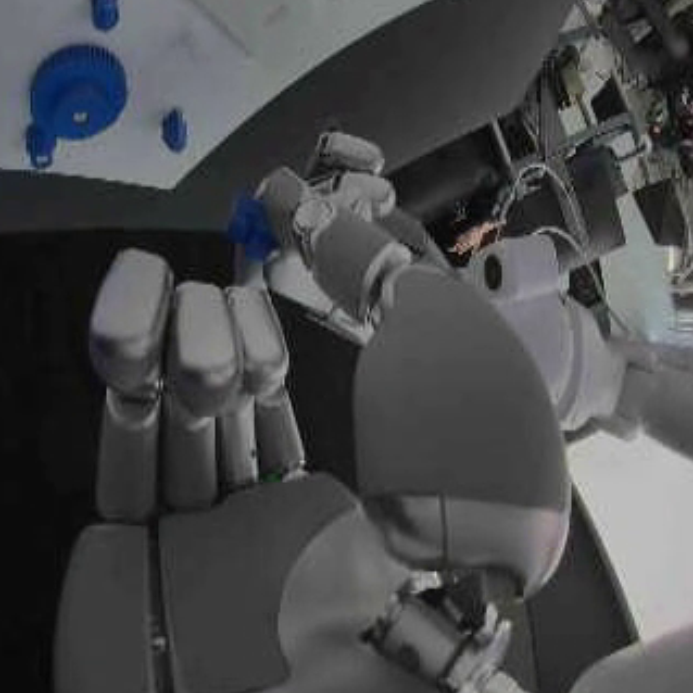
the blue gear near (72, 90) distance from viewpoint: 8.5 centimeters
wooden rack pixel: not in the image
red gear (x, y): not visible
Distance (the spot at pixel (155, 57), the spot at pixel (359, 9)): 14.6 centimeters
